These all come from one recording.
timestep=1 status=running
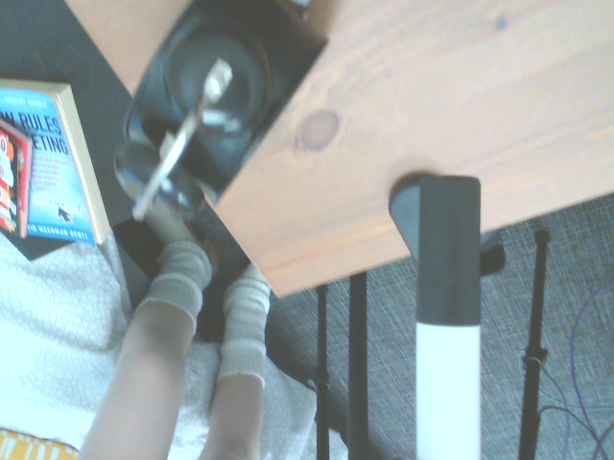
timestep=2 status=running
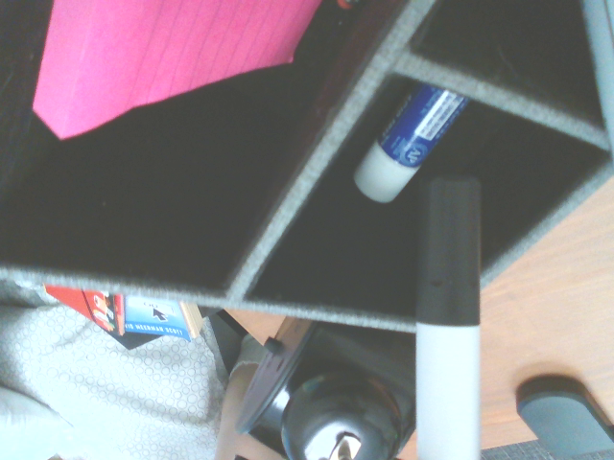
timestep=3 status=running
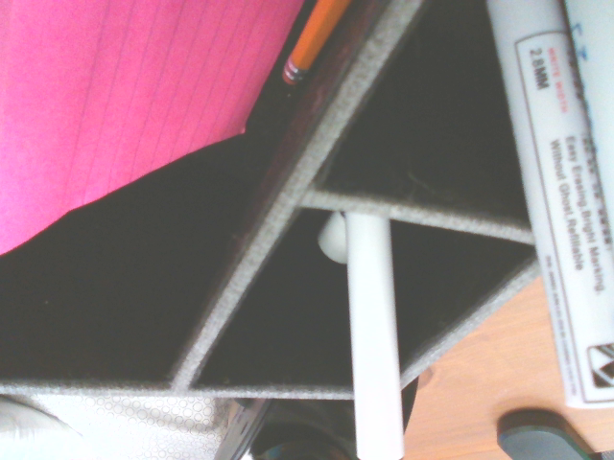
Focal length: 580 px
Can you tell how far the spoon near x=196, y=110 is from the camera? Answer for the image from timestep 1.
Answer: Maybe 0.241 m.
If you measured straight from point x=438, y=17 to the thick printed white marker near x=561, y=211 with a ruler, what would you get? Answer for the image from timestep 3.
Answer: Close to 0.078 m.
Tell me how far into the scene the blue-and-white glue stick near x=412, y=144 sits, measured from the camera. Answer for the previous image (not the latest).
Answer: Around 0.218 m.
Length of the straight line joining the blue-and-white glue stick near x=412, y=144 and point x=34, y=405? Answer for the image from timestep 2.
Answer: My estimate is 1.068 m.
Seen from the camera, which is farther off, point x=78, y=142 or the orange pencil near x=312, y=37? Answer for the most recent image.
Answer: That's the orange pencil near x=312, y=37.
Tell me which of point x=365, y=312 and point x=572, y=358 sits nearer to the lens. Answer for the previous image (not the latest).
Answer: Point x=365, y=312, I think.
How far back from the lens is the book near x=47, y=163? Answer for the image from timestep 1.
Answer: 0.789 m or so.
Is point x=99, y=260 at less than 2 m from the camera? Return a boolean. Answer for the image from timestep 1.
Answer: True
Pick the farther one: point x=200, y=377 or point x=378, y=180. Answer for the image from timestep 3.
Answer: Point x=200, y=377 lies farther out.
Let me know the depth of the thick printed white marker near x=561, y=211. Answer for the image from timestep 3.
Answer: It's about 0.129 m away.
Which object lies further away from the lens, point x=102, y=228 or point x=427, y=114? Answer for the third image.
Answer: point x=102, y=228
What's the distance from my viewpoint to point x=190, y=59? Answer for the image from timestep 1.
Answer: 0.234 m from the camera.
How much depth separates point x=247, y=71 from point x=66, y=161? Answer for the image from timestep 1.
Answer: by 0.545 m
